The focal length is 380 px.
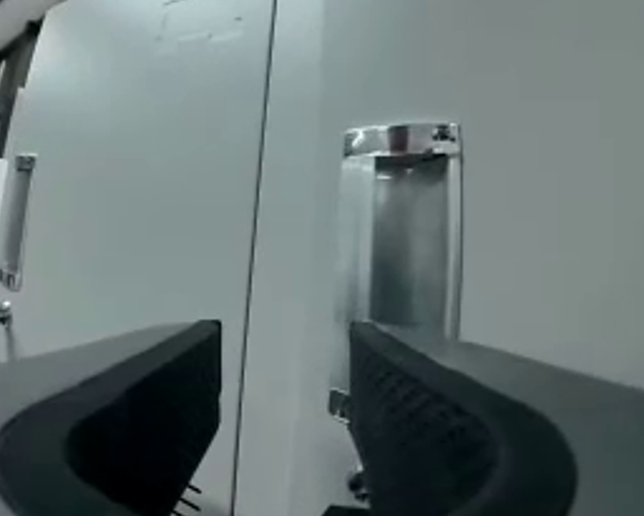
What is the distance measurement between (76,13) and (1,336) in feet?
0.926

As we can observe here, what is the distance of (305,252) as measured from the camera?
0.510 ft

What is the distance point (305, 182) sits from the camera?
0.155 m

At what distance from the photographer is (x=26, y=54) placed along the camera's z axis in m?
2.132

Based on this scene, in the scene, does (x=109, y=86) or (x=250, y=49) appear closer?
(x=250, y=49)

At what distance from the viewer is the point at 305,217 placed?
0.155m

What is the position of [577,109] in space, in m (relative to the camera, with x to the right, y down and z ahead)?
(0.085, -0.043, 0.107)

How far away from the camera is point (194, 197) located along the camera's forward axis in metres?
0.182

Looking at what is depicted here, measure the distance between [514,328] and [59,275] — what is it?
0.258 meters

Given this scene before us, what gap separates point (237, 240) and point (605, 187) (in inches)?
5.62

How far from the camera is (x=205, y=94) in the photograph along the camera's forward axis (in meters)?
0.180

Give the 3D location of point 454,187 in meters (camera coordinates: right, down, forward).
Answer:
(0.046, -0.023, 0.128)

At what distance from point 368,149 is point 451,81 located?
0.132 feet

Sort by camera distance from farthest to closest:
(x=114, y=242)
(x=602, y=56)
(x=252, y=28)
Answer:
1. (x=114, y=242)
2. (x=252, y=28)
3. (x=602, y=56)

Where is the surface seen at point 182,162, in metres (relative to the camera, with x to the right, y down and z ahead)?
(-0.073, -0.048, 0.186)

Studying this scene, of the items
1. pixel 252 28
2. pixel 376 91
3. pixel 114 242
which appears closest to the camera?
pixel 376 91

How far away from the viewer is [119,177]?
0.673 feet

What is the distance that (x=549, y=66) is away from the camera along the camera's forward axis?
11.0cm

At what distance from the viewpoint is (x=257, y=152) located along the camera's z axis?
166 millimetres

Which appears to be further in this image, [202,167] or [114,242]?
[114,242]

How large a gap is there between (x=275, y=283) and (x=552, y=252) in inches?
4.07

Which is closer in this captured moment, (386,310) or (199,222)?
(386,310)

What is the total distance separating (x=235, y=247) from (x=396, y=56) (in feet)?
0.356
